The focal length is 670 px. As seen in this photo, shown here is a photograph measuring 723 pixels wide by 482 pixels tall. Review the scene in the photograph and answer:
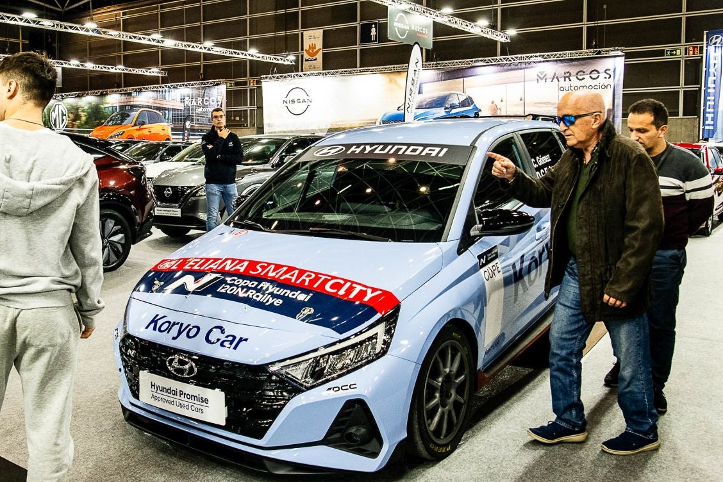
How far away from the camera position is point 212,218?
324 inches

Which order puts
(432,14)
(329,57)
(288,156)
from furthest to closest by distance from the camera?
(329,57), (432,14), (288,156)

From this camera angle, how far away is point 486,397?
3785mm

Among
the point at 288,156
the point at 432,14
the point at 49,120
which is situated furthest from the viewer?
the point at 432,14

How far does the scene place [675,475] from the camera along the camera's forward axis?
9.98 ft

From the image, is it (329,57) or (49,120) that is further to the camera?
(329,57)

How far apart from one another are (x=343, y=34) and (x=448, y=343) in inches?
925

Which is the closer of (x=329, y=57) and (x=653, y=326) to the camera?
(x=653, y=326)

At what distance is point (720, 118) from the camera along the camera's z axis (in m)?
18.6

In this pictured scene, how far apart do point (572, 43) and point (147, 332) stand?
2100 centimetres

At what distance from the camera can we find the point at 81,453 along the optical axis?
120 inches

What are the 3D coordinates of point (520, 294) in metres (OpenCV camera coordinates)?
(0.82, 0.27, 3.62)

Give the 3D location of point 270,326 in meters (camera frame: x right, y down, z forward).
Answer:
(-0.36, 0.33, 2.57)

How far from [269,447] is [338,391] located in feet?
1.13

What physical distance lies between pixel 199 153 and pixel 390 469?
9913 millimetres

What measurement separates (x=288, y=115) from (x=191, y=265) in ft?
72.5

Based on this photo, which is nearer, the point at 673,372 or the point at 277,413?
the point at 277,413

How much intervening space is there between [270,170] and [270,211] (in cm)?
571

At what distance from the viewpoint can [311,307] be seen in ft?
8.66

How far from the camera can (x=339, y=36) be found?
25028 mm

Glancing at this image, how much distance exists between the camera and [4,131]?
6.21 feet

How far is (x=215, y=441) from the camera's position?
262 cm

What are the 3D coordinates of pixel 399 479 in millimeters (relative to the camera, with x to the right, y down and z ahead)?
(147, 987, 2878)
